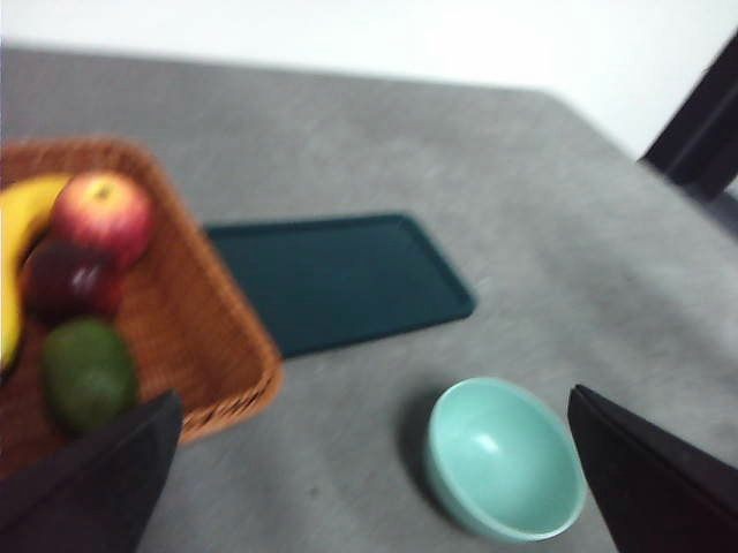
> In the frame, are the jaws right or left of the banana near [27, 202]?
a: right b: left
a: right
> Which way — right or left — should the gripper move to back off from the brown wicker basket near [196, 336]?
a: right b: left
a: right
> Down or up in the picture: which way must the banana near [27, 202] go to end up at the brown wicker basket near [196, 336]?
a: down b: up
a: down
